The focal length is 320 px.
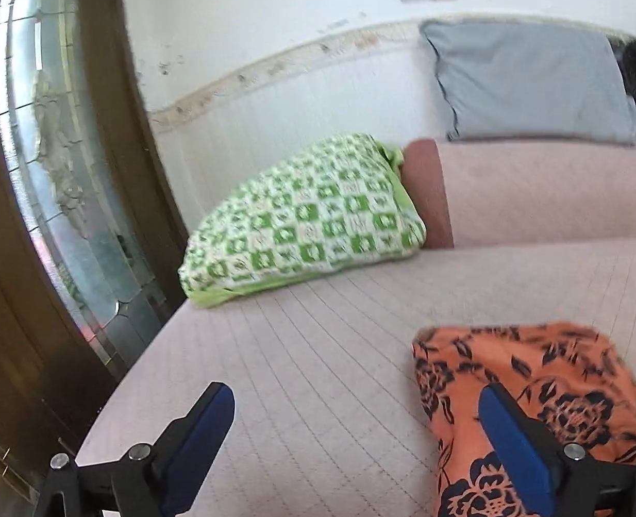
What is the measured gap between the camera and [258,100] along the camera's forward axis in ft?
3.173

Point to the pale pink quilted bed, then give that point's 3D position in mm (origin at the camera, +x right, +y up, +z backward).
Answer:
[335,356], at (24, -138, -434)

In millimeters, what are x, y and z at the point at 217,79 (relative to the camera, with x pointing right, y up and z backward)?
(-374, 648, -968)

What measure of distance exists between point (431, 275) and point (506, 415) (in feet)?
1.679

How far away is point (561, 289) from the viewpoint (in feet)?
1.355

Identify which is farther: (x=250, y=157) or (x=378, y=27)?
(x=250, y=157)

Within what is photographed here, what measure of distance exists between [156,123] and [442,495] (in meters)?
1.354

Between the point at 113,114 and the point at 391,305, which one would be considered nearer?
the point at 391,305

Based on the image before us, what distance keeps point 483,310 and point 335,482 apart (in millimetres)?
332

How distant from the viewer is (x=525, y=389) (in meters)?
0.232

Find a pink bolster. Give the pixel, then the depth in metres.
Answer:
(540, 191), 0.568 metres

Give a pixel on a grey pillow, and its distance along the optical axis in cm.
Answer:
[525, 81], 59.0 cm

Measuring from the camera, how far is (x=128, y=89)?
3.011 feet

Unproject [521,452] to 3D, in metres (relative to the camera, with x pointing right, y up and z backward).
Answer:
(0.057, -0.054, -0.064)

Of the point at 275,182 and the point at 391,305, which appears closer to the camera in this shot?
the point at 391,305

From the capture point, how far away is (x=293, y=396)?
38.4 centimetres

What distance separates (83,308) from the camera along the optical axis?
0.750 m

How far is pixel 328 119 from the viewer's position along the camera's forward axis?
0.933 m

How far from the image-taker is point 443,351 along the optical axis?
0.302m

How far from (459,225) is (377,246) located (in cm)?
21.4

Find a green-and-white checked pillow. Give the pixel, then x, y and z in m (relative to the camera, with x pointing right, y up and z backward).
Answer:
[304,221], at (-0.026, 0.070, -0.606)
